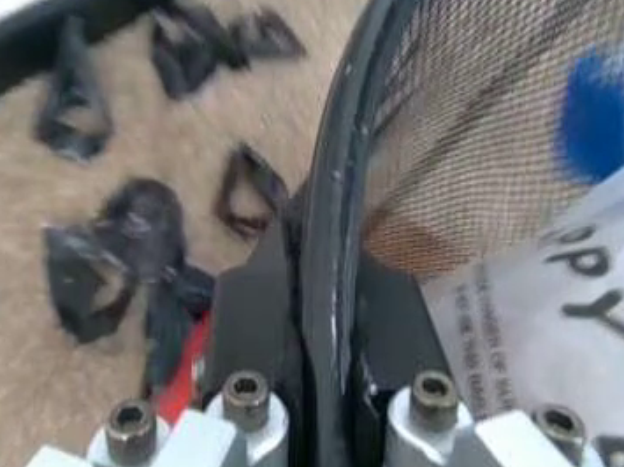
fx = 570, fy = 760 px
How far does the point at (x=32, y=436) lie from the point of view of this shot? 12.9 inches
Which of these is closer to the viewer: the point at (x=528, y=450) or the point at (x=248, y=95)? the point at (x=528, y=450)
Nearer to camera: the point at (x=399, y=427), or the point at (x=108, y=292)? the point at (x=399, y=427)
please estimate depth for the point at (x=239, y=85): 18.3 inches
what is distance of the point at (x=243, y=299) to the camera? 4.3 inches
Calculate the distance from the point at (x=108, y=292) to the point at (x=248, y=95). 6.7 inches
